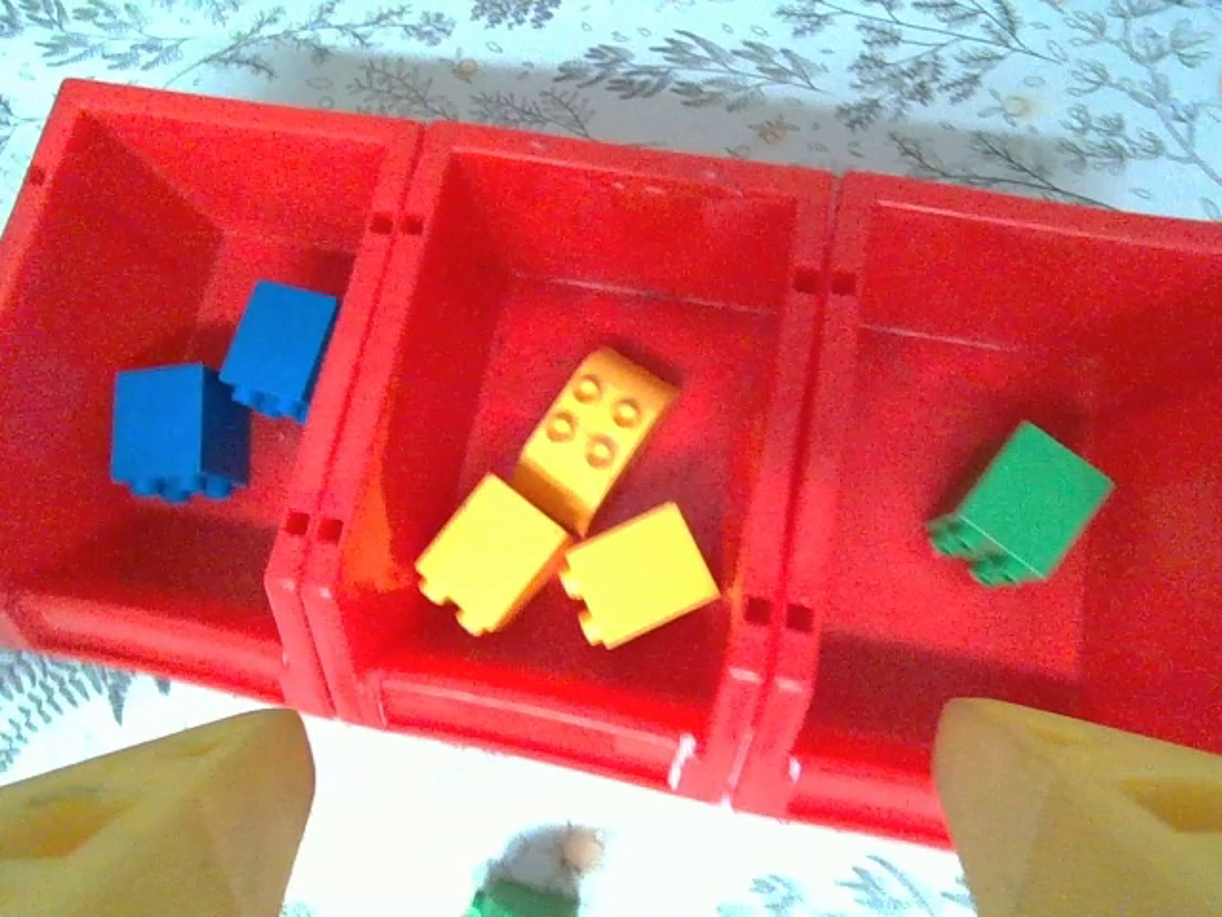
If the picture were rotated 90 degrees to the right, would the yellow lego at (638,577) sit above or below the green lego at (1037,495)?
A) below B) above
B) above
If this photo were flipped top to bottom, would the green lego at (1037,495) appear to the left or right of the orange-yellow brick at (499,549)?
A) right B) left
A) right
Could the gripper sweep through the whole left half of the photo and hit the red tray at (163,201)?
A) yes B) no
A) yes
